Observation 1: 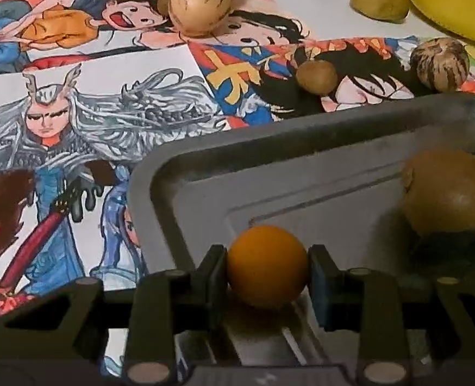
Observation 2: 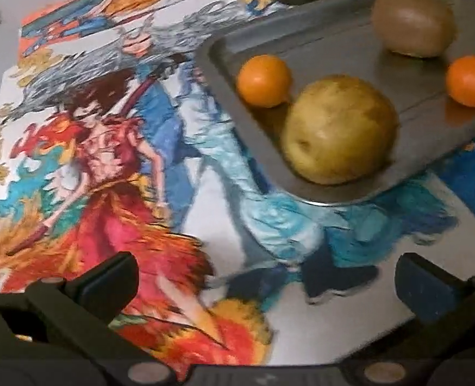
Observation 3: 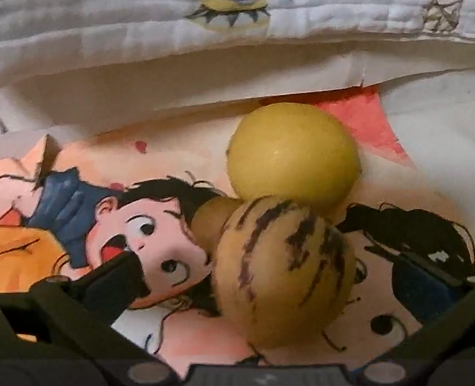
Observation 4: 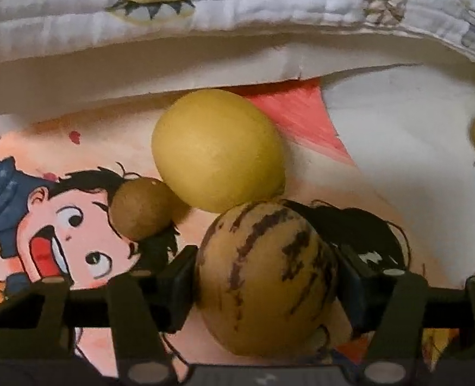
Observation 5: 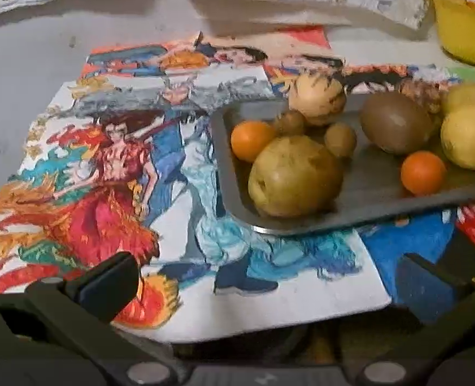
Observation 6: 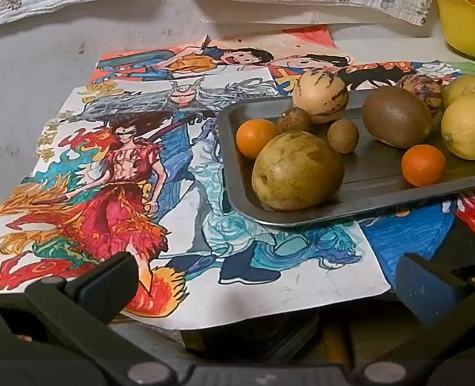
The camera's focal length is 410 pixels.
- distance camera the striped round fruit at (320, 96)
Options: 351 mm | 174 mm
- 351 mm
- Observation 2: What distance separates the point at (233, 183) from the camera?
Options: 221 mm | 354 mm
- 221 mm
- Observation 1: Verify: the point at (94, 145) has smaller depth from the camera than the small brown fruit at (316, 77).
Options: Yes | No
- Yes
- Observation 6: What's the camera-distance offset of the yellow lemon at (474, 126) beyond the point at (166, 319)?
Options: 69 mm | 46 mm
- 69 mm
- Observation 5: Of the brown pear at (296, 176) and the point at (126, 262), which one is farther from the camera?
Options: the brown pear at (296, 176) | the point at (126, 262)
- the brown pear at (296, 176)
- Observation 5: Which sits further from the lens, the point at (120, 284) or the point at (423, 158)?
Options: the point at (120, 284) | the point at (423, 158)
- the point at (423, 158)
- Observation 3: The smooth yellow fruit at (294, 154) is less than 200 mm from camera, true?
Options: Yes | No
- Yes
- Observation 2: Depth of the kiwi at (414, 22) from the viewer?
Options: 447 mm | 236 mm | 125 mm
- 236 mm
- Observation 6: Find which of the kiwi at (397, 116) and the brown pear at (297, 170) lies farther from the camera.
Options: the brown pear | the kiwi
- the kiwi
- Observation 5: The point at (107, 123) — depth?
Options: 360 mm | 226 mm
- 360 mm
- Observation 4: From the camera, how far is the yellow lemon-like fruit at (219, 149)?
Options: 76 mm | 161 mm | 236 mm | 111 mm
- 161 mm
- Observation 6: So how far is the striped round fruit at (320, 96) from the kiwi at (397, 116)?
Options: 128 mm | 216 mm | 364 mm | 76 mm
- 76 mm
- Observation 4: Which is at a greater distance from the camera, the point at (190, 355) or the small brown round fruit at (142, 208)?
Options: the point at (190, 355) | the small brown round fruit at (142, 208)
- the small brown round fruit at (142, 208)
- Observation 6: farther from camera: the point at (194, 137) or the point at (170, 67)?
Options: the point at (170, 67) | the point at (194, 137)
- the point at (170, 67)
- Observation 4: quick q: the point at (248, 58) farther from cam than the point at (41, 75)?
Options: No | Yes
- Yes
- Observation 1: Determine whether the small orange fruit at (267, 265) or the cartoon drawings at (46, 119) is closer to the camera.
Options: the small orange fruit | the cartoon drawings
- the small orange fruit
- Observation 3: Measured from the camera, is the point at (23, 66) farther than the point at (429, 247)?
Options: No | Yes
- No
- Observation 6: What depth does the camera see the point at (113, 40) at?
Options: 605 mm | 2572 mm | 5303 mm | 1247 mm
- 605 mm
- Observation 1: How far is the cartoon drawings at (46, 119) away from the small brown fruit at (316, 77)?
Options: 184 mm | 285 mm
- 184 mm
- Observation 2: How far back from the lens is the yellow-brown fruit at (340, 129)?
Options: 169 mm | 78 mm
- 169 mm
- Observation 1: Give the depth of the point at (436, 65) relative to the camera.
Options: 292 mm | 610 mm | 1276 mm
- 292 mm
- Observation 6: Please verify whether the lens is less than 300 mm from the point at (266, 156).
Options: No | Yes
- Yes
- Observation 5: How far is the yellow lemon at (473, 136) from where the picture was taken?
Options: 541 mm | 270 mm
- 270 mm
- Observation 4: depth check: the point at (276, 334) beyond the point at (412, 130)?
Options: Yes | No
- No
